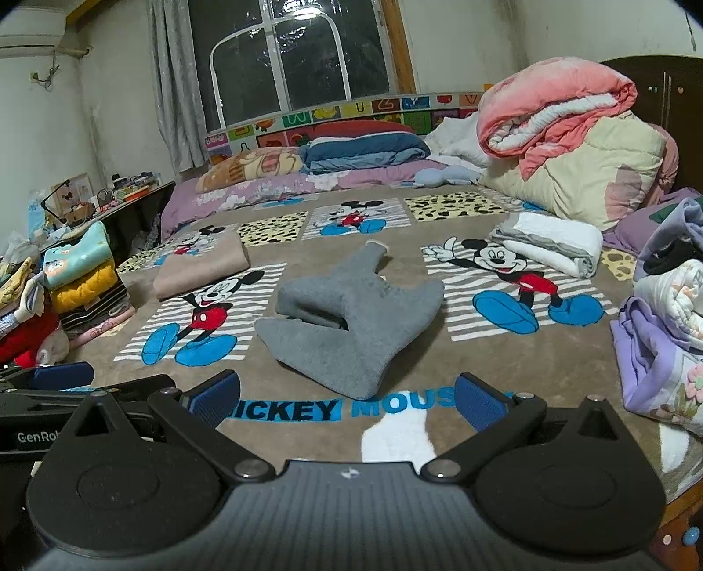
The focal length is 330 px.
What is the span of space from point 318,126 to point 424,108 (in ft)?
2.02

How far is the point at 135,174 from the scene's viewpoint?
1822mm

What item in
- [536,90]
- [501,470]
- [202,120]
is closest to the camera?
[501,470]

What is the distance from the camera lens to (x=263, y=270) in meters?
0.73

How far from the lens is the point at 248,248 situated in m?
0.88

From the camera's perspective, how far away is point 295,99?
1651mm

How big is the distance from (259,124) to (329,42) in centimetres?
64.7

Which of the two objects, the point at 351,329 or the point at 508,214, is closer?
the point at 351,329

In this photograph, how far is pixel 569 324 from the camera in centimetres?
39.0

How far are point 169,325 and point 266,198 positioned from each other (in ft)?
3.18

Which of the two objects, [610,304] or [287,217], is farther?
[287,217]

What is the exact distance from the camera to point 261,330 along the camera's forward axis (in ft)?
1.53

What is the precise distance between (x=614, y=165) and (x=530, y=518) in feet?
3.08

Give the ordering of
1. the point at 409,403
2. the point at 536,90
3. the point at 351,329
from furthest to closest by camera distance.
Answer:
1. the point at 536,90
2. the point at 351,329
3. the point at 409,403

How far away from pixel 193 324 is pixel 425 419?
45.6 centimetres

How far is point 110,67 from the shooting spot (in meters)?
1.39

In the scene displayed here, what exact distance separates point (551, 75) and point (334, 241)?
875 mm

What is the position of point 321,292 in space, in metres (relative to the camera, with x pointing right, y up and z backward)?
(-0.036, 0.006, -0.458)

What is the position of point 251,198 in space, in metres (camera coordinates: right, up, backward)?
(-0.441, 0.451, -1.420)

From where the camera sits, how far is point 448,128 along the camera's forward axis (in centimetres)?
146.1

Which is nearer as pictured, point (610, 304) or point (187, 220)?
point (610, 304)

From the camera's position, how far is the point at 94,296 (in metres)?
0.58

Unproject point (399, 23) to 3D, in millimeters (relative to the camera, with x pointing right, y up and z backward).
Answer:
(302, 1584, -1388)
